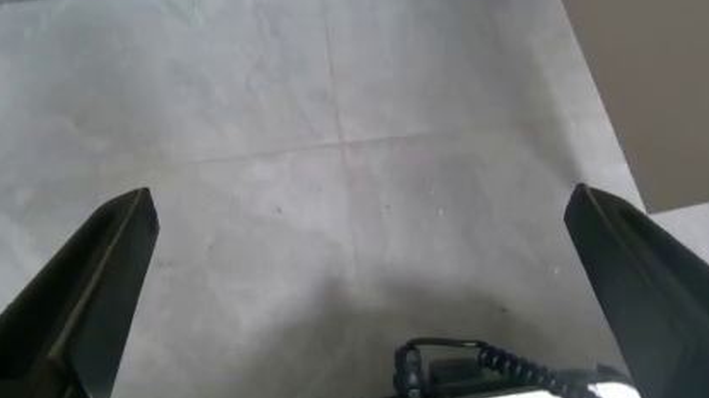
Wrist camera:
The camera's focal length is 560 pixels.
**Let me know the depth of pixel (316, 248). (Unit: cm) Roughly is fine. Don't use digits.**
seventy-five centimetres

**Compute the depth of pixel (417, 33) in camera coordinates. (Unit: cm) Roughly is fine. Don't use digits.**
eighty-one centimetres

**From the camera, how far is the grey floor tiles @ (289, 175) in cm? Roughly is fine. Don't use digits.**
seventy-seven centimetres

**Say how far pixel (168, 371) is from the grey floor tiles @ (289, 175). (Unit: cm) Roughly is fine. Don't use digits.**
thirty-two centimetres

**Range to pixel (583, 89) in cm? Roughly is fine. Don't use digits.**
eighty-one centimetres

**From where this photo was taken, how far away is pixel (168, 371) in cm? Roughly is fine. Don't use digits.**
seventy-two centimetres

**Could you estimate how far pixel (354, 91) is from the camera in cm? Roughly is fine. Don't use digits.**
eighty centimetres

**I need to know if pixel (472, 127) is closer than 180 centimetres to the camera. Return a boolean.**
true

